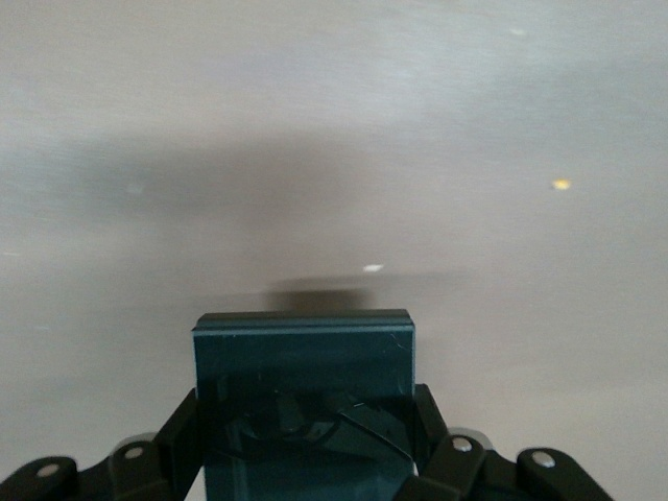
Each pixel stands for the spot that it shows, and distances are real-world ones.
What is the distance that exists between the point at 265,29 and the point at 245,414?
0.13 m

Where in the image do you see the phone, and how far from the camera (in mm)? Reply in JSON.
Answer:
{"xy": [305, 401], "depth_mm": 125}

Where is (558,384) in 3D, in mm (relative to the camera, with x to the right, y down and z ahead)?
(108, 64, 195)

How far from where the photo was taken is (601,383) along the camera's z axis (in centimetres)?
19.6

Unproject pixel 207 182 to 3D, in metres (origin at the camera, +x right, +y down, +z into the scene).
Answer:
(-0.051, -0.027, 0.158)

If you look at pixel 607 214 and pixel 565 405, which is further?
pixel 565 405

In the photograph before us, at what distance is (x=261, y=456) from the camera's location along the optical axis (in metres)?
0.13

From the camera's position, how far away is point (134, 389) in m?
0.18

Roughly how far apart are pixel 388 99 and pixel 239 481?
0.470 ft

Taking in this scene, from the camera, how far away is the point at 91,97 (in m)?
0.15

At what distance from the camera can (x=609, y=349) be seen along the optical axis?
191mm

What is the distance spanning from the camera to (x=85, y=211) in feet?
0.52

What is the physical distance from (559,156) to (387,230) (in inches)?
3.00

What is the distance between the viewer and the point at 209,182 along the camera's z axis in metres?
0.16

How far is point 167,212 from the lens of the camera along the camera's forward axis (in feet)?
0.53

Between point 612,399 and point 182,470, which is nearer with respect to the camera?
point 182,470

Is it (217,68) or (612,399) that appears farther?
(612,399)

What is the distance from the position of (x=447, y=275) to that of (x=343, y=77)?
9.1cm
